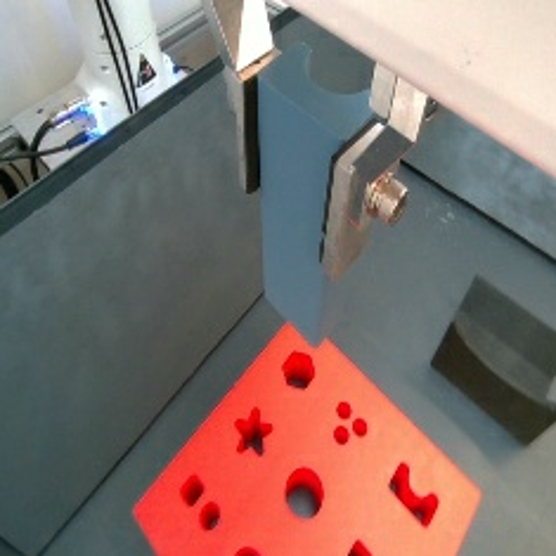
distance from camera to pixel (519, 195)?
54.2 cm
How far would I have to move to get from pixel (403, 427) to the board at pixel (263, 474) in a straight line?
14.3 cm
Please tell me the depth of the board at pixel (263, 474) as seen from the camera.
34.9 cm
